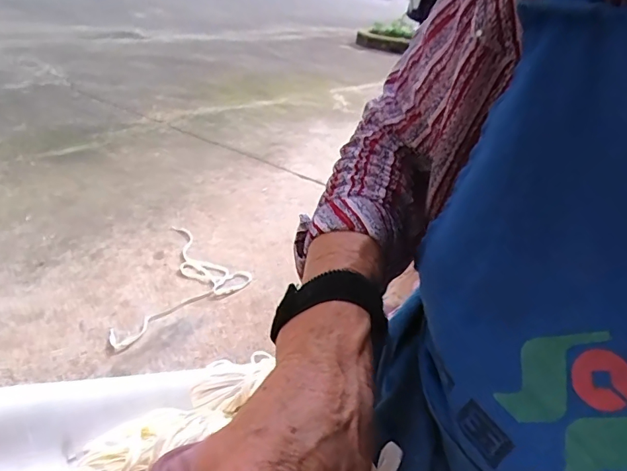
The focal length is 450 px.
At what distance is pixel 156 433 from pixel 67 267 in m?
0.635

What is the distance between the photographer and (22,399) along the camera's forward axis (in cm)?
68.4

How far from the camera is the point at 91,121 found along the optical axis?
97.35 inches

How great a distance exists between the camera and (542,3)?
0.204 metres

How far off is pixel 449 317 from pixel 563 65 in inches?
5.42

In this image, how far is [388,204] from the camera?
293 millimetres

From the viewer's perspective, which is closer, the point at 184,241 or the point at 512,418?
the point at 512,418

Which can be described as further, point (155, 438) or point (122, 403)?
point (122, 403)

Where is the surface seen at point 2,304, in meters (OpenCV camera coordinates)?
(-0.659, 0.146, 0.963)

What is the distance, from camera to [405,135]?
1.025 feet

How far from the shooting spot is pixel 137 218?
4.365 feet

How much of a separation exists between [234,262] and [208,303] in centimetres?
18.6

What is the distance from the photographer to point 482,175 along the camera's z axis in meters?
0.233

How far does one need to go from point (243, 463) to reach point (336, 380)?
53 mm

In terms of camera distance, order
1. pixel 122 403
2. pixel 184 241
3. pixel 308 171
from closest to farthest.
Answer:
pixel 122 403, pixel 184 241, pixel 308 171

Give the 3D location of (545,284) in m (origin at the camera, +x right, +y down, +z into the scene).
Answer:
(0.110, 0.023, 0.216)

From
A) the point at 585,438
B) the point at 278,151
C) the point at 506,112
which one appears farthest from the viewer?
the point at 278,151

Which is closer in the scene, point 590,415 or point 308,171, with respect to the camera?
point 590,415

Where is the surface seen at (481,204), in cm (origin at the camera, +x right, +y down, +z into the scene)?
(8.6, -1.6, 23.2)

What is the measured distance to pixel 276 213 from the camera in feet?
4.800

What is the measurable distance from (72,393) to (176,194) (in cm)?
85.5

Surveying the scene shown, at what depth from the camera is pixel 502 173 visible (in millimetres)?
222

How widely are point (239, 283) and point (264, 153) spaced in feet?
3.333
